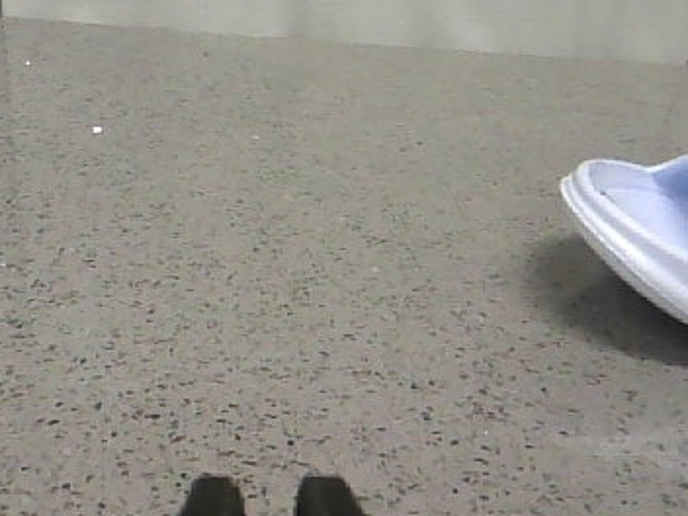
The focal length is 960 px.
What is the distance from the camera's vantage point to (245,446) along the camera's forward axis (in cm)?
24.2

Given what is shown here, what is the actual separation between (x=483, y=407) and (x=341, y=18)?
39.7 centimetres

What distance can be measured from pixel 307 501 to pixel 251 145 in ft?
1.127

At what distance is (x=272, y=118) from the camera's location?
472mm

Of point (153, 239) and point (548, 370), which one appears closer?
point (548, 370)

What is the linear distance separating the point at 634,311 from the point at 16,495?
0.688ft

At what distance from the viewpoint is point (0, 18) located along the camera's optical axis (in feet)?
1.918

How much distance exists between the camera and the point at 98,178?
38.4 centimetres

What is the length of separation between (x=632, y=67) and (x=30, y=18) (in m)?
0.378

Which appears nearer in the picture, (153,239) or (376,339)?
(376,339)

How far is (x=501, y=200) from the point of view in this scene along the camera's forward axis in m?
0.408

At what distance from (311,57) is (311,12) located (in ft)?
0.149

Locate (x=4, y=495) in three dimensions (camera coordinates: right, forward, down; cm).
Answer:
(-7.8, 21.6, 5.4)

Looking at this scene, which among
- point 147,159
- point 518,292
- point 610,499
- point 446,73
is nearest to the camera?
point 610,499

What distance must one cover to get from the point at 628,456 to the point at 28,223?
0.703 feet

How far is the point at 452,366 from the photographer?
11.32 inches

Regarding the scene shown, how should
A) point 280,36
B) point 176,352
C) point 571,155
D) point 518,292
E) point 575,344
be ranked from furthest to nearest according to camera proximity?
1. point 280,36
2. point 571,155
3. point 518,292
4. point 575,344
5. point 176,352

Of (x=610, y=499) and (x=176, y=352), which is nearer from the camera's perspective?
(x=610, y=499)

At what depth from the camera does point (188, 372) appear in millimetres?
268

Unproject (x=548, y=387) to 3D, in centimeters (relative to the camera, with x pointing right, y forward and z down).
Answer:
(5.8, 28.3, 3.7)

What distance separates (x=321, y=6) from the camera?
61.0 centimetres

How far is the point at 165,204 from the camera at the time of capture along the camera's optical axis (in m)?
0.368

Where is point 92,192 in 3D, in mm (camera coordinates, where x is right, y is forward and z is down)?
(-98, 372, -26)
